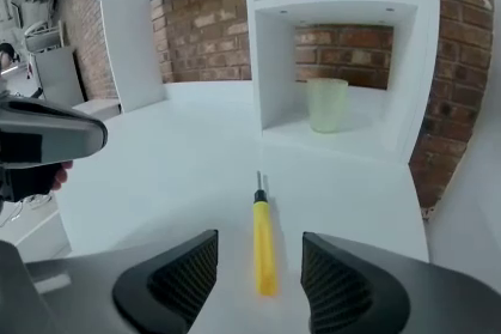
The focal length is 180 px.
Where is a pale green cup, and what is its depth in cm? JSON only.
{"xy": [328, 104], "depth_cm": 32.4}
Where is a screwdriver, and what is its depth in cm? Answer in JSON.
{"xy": [264, 250], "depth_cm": 15.0}
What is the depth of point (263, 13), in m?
0.29
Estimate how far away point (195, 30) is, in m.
0.70
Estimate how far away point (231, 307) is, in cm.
12.1
